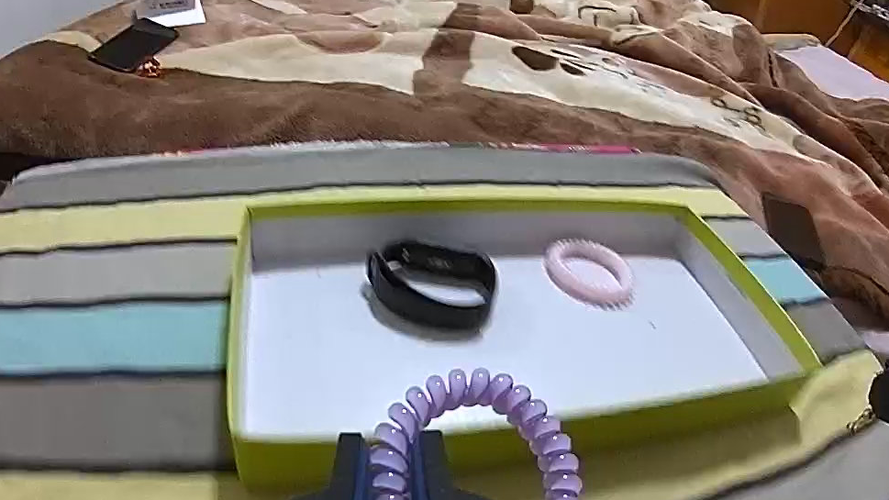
Input: To bring the black wristband over to the phone, does the robot need to move it down or up in the image?
Output: up
Input: Locate the phone first; is the black wristband on its left or right side in the image?
Output: right
Input: Is the black wristband too wide to fit in the gripper, which opens to 3.9 inches?
Output: no
Input: The phone is the target. Does the black wristband need to go farther from the camera or closer to it to reach it? Answer with one word.
Output: farther
